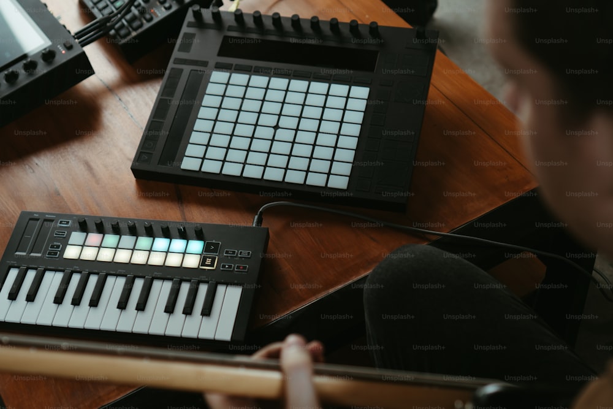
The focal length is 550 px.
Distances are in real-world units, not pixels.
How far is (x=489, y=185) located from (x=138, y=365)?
2.15ft

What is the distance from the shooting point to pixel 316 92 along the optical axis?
945mm

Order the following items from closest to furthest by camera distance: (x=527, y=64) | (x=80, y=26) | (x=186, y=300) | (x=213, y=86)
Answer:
1. (x=527, y=64)
2. (x=186, y=300)
3. (x=213, y=86)
4. (x=80, y=26)

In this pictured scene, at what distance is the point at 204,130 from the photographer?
929mm

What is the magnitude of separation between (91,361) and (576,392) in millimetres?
422

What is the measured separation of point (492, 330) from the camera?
82cm

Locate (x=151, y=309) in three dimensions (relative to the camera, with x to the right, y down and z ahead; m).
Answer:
(-0.23, 0.15, 0.80)

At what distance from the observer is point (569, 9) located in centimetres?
36

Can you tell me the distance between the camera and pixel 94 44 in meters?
1.12

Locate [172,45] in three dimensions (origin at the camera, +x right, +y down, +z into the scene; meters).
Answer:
(-0.27, -0.32, 1.11)

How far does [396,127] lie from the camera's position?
902 mm

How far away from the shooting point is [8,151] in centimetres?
101

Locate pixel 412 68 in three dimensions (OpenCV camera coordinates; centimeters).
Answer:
(18, -23, 95)

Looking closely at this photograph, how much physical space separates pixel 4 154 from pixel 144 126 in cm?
26

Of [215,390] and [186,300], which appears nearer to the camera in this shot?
[215,390]

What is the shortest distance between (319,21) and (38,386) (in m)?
0.75

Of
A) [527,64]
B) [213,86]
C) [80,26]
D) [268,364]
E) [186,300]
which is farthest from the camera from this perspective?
[80,26]

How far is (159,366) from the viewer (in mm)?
453

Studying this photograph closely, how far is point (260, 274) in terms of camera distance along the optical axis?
32.6 inches

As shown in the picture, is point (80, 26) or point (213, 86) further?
point (80, 26)

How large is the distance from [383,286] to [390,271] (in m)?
0.02

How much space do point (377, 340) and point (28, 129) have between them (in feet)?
2.44

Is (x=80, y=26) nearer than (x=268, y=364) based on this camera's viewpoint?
No
